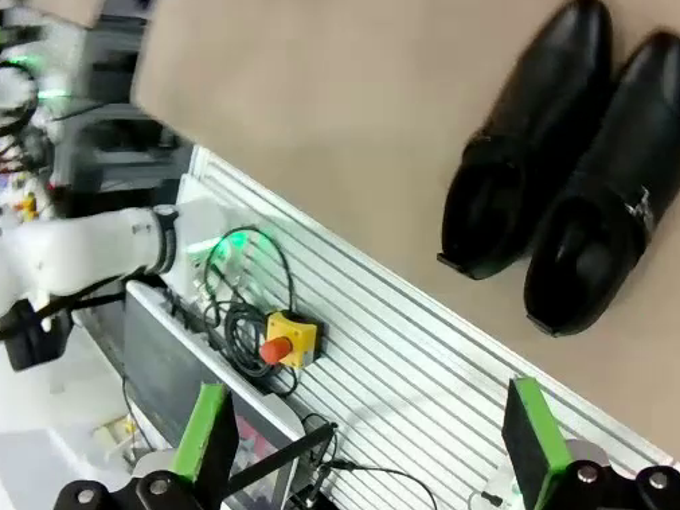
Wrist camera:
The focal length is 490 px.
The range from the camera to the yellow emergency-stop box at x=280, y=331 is 0.778 meters.
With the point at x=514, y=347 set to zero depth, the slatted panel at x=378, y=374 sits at 0.288 meters.
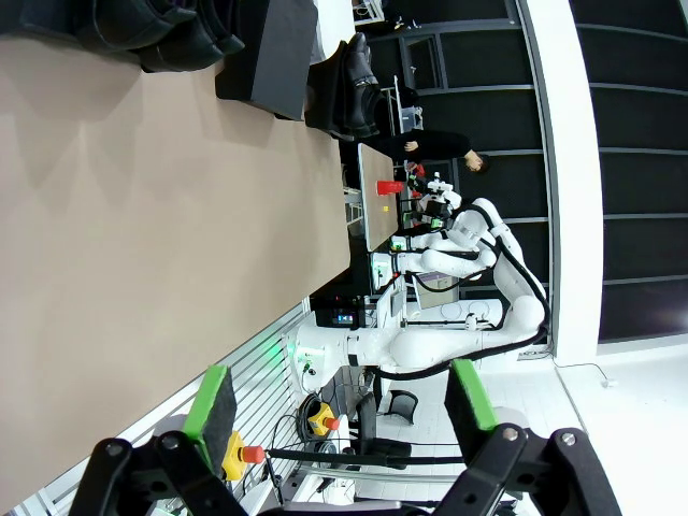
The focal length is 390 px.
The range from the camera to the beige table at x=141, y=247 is 0.402 meters.
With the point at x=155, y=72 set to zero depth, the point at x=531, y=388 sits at 2.977 meters.
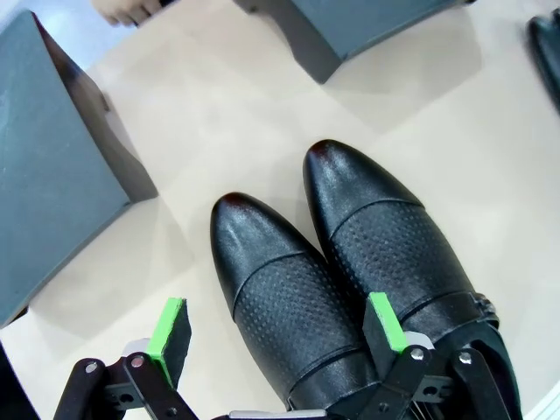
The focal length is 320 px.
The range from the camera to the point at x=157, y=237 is 0.265 meters.
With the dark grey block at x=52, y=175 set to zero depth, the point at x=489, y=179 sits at 0.044 meters.
